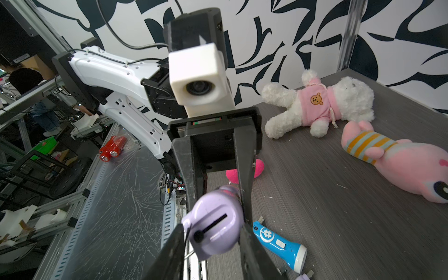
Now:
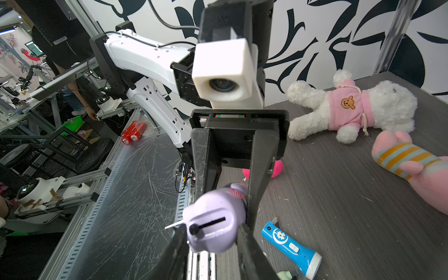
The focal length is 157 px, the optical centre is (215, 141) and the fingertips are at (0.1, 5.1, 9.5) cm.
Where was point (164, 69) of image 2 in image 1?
[135, 85]
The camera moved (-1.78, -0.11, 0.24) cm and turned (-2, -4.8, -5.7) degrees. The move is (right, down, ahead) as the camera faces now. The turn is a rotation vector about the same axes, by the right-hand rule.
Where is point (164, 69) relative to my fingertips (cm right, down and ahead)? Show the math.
Match in image 1: (135, 85)
Lens distortion: small
With the camera's turn undone = (135, 85) rotated by (2, 4.8, 5.7) degrees = (156, 74)
Parallax in x = 156 - 164 = -8 px, too small to triangulate
Depth ~ 27.5 cm
Right of the camera ~ -9.0 cm
Down from the camera ~ -11.8 cm
From the fingertips = (right, down, depth) - fingertips = (-9.0, -11.8, 27.5) - (0.1, 5.1, 9.5) = (-9.1, -16.9, 18.0) cm
Is that point where the fingertips would close? no
